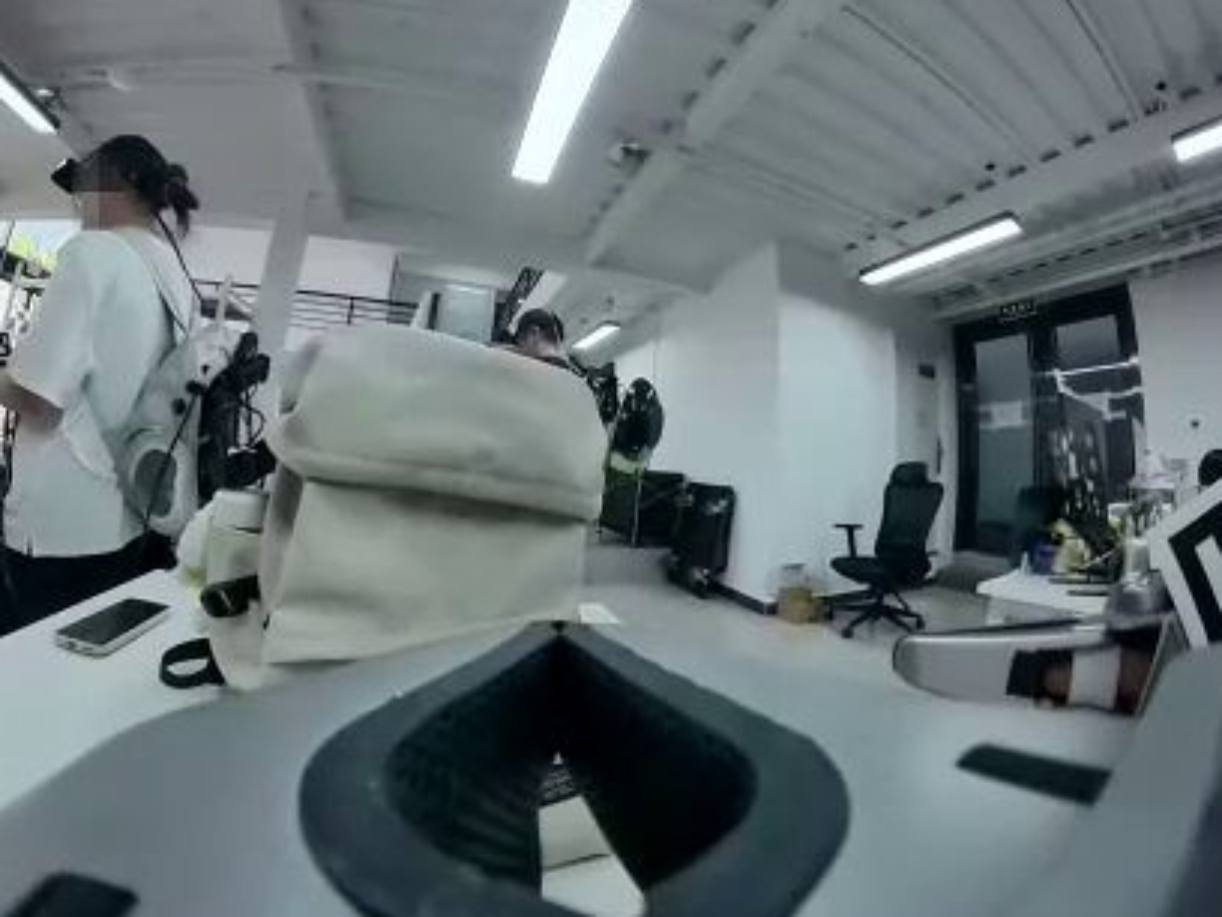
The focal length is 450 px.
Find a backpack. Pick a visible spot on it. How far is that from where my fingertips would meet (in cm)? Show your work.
Where the fingertips would meet: at (582, 617), depth ≈ 11.0 cm
Backpack: at (426, 504), depth ≈ 32.9 cm
Ahead = object depth - fingertip depth = 32.9 - 11.0 = 21.9 cm
Right of the fingertips ≈ -10.2 cm
Down from the fingertips ≈ 1.8 cm
Distance = √(ahead² + right² + down²) = √(21.9² + (-10.2)² + 1.8²) = 24.2 cm
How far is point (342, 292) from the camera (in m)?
4.323
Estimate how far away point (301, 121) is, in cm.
209.3
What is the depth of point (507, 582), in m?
0.339
